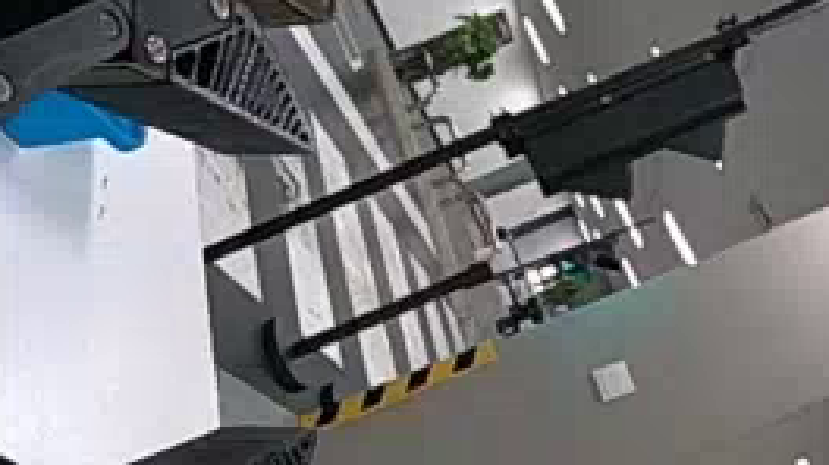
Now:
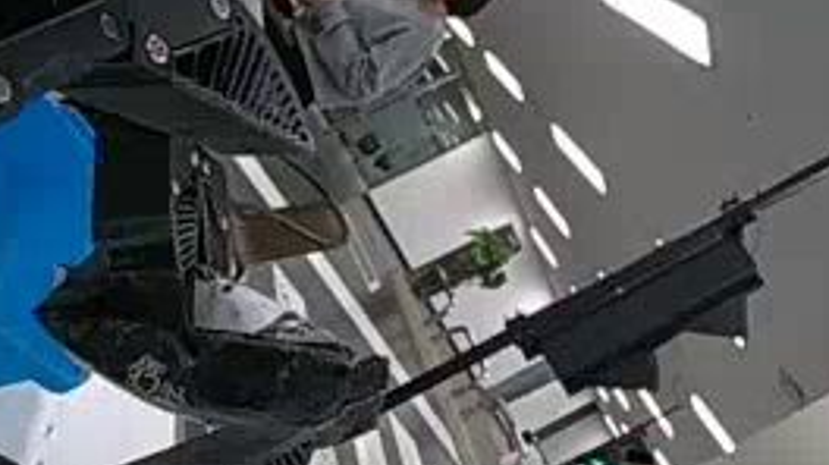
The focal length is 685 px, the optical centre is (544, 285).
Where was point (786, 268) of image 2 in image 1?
[776, 94]
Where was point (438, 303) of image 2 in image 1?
[421, 90]
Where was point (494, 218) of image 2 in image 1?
[487, 3]
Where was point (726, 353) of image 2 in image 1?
[702, 173]
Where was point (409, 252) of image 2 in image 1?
[394, 31]
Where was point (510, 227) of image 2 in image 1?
[502, 15]
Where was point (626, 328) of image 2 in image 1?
[607, 138]
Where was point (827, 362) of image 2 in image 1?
[797, 192]
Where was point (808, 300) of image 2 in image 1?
[791, 129]
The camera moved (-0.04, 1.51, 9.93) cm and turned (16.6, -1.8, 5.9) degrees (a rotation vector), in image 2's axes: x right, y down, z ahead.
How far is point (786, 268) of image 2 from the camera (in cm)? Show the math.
Match in image 1: (776, 94)
Lens distortion: small
Corrected for the turn = (776, 94) rotated by (-16.6, 1.8, -5.9) degrees = (780, 273)
Parallax in x = 780 - 786 = -6 px, too small to triangulate
Depth by eye: about 396.1 cm
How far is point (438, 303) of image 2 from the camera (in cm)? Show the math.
Match in image 1: (421, 90)
Lens distortion: small
Corrected for the turn = (421, 90) rotated by (-16.6, 1.8, -5.9) degrees = (439, 306)
Parallax in y = 306 - 303 = 3 px, too small to triangulate
Depth by eye: about 852.2 cm
